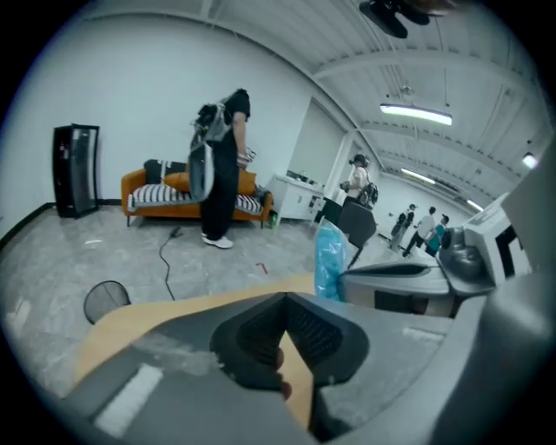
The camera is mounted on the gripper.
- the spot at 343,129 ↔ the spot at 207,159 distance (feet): 11.4
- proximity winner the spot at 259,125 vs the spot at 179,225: spot at 179,225
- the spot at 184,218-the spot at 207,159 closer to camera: spot at 207,159
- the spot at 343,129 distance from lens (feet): 8.9
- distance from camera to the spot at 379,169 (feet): 13.9
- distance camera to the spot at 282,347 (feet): 0.9
